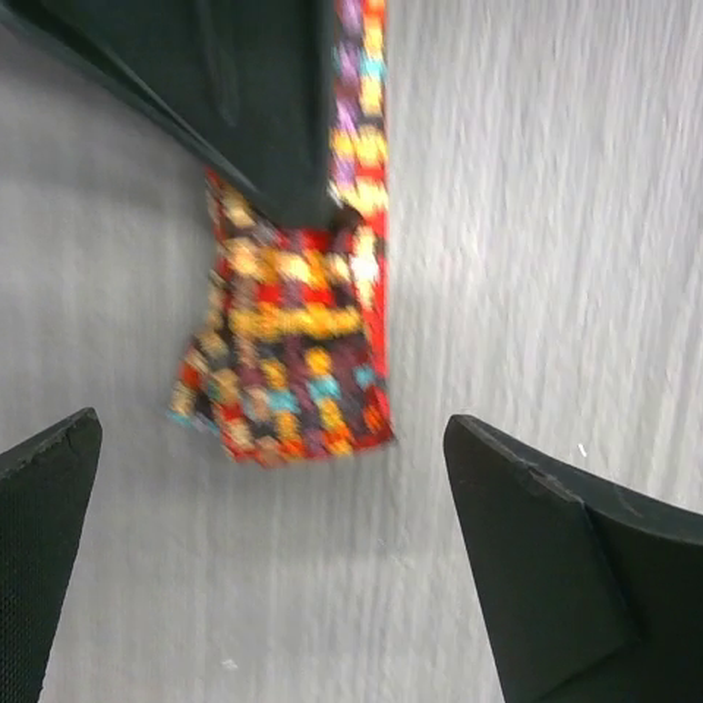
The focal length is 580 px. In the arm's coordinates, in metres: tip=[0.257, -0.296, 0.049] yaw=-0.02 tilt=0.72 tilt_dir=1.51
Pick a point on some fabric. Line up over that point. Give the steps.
Fabric: pixel (284, 365)
Where the gripper would land: (277, 416)
Gap right in the picture ≈ 0.002 m
Gap up in the picture ≈ 0.015 m
Picture right, in the arm's axes = (cos(yaw), sin(yaw)) = (cos(-0.02), sin(-0.02)) = (1.000, -0.020)
Picture up, in the arm's axes = (-sin(yaw), cos(yaw)) = (0.020, 1.000)
Move = gap right * picture right + gap up * picture up = 0.002 * (1.000, -0.020) + 0.015 * (0.020, 1.000) = (0.002, 0.015) m
Goal = tip + move = (0.257, -0.296) + (0.002, 0.015) = (0.259, -0.281) m
Length of the move = sqrt(0.002^2 + 0.015^2) = 0.015 m
Lined up already (within 0.02 m)? 0.015 < 0.02, so yes
